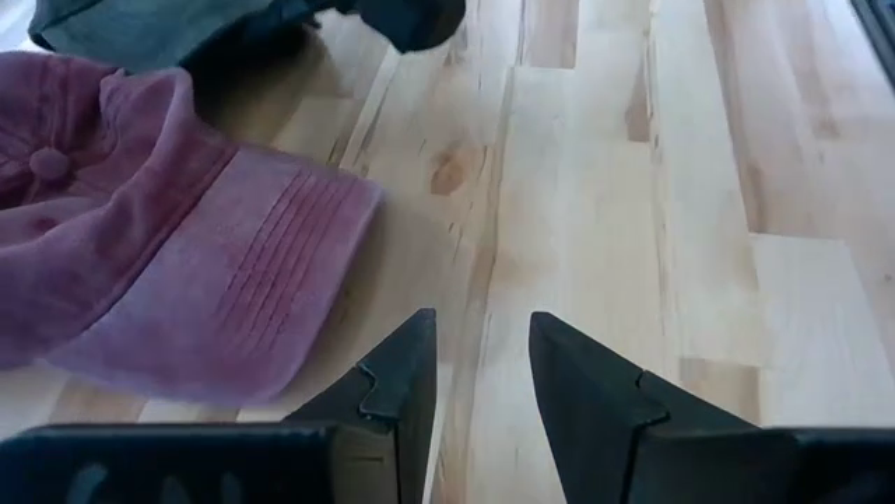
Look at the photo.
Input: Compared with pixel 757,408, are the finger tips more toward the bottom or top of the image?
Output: Top
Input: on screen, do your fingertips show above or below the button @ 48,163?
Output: Below
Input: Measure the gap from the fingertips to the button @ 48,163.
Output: 25.7 cm
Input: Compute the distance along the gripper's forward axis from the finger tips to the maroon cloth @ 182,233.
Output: 8.1 cm
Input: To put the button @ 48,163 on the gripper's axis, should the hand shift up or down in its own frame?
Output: Up
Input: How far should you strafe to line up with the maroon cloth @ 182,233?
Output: Left: 12.2 cm
